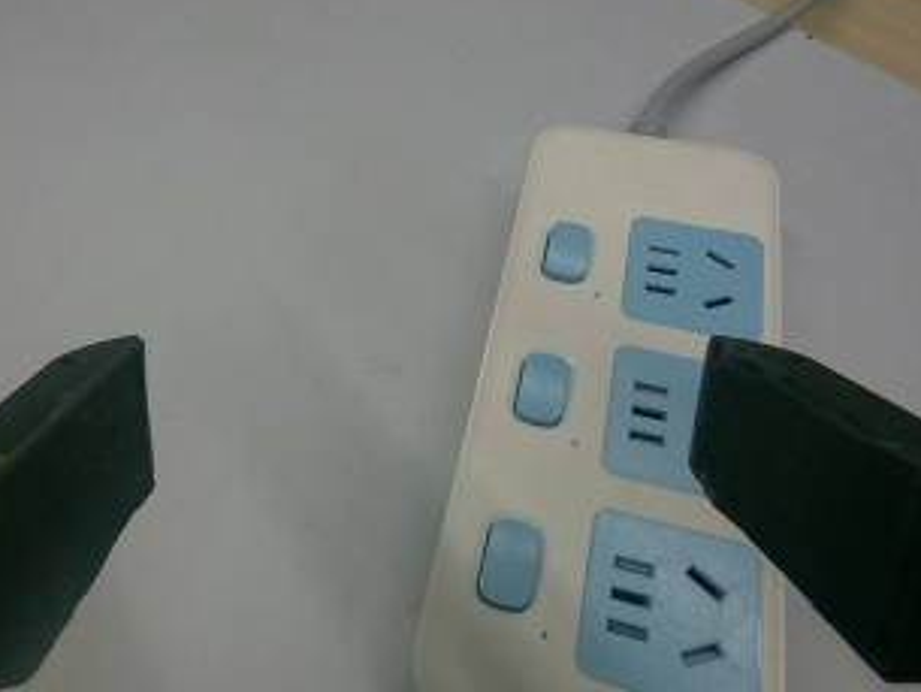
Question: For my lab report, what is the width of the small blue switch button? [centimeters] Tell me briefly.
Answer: Probably around 1.1 centimeters.

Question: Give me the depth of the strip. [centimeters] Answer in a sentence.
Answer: It's roughly 15.2 centimeters from the lens.

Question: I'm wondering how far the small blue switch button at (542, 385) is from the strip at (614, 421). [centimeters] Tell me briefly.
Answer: Straight line: 1.8 centimeters.

